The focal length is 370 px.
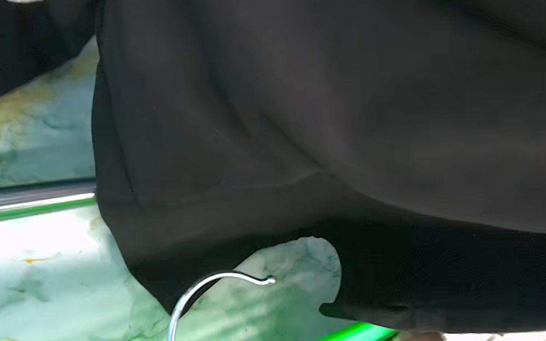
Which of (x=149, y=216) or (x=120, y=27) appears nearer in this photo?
(x=120, y=27)

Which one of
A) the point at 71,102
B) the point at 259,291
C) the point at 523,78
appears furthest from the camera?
the point at 259,291

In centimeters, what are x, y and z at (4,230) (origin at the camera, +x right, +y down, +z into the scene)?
(-14.9, 3.2, 21.0)

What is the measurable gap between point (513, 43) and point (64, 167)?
239 mm

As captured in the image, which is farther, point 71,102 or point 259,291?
point 259,291

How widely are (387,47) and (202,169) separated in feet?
0.337

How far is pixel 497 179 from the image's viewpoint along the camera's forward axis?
5.02 inches

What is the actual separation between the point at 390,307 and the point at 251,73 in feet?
0.460

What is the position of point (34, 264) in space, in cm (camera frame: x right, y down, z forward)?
(-13.5, 5.1, 21.3)

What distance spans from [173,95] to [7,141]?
0.422 feet

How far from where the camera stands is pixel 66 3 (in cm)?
16.7

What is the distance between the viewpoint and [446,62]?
0.353 feet

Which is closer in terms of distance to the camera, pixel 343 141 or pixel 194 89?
pixel 343 141

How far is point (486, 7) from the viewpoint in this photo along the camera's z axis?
0.093 m

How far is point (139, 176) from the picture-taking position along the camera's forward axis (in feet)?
0.639

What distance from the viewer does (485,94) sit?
108mm

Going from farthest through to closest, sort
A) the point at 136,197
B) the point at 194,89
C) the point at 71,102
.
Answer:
the point at 71,102
the point at 136,197
the point at 194,89

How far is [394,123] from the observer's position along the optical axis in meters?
0.126

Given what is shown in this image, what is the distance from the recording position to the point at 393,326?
0.195m

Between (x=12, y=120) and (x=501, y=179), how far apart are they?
10.11 inches

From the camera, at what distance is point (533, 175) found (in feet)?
0.399

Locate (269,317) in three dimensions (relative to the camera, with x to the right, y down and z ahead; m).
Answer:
(-0.002, 0.110, 0.286)

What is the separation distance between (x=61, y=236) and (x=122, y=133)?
84mm
